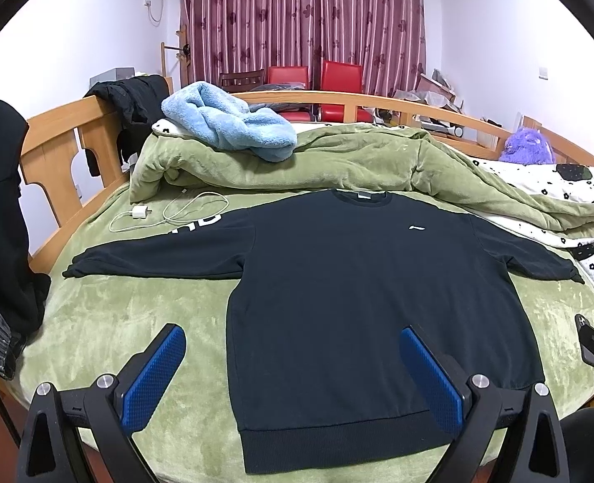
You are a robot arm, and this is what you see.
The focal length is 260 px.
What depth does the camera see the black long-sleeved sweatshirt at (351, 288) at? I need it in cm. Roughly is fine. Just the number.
42
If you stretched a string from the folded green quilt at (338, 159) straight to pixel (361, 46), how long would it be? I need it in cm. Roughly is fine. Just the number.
199
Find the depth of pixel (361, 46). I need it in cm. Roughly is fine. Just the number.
185
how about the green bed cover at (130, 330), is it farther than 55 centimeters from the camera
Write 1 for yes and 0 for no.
0
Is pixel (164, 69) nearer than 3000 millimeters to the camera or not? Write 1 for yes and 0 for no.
1
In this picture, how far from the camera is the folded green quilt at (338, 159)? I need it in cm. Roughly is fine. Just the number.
77
